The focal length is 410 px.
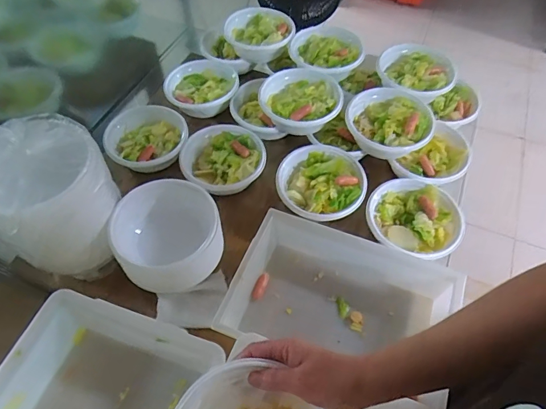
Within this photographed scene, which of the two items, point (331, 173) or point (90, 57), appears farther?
point (90, 57)

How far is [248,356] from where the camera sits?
42.4 cm

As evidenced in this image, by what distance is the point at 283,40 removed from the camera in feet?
2.872

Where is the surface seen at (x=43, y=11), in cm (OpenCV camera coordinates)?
(-53.5, -45.2, 96.3)

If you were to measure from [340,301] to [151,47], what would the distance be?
32.29 inches

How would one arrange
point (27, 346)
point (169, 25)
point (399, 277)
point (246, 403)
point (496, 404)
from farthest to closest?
point (169, 25) > point (399, 277) > point (27, 346) > point (246, 403) > point (496, 404)

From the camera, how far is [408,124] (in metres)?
0.780

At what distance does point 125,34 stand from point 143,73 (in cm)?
9.9

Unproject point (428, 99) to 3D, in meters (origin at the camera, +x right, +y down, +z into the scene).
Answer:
(0.329, -0.222, 0.863)

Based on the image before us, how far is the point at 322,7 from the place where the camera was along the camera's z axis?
3.755 ft

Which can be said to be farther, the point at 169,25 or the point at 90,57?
the point at 169,25

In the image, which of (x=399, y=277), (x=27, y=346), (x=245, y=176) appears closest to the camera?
(x=27, y=346)

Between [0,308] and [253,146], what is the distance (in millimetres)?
530

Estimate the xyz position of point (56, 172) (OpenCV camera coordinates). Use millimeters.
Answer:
(-287, -43, 545)

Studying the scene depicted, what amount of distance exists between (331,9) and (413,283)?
82.8 centimetres

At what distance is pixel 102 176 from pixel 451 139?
2.255 feet

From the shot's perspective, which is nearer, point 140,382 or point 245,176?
point 140,382

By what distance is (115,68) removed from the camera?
3.145 ft

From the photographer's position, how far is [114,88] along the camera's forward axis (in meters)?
0.970

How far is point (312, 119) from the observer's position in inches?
31.43

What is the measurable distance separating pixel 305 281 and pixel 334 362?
0.332 m

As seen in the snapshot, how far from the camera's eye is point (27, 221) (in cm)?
54.5

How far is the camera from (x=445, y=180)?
793 mm
